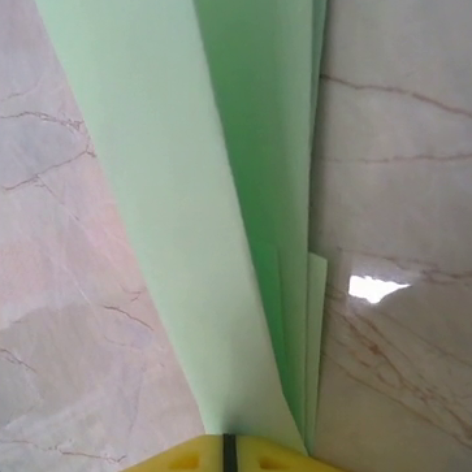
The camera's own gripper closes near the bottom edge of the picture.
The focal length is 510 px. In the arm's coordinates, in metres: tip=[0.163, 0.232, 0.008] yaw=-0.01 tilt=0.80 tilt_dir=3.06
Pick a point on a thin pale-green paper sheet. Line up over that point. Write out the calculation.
Thin pale-green paper sheet: at (118, 16)
Spot straight below the gripper: (243, 455)
Offset right in the picture ≈ -0.024 m
Offset up in the picture ≈ 0.075 m
Picture right, in the arm's axes = (cos(yaw), sin(yaw)) = (cos(-0.01), sin(-0.01)) = (1.000, -0.010)
Picture up, in the arm's axes = (-sin(yaw), cos(yaw)) = (0.010, 1.000)
Move = offset right × picture right + offset up × picture up = -0.024 × (1.000, -0.010) + 0.075 × (0.010, 1.000) = (-0.023, 0.075) m
New position = tip + move = (0.163, 0.232) + (-0.023, 0.075) = (0.140, 0.307) m
Length of the move = √((-0.023)² + 0.075²) = 0.078 m
Lined up before the move (within 0.02 m)? 0.078 ≥ 0.02, so no
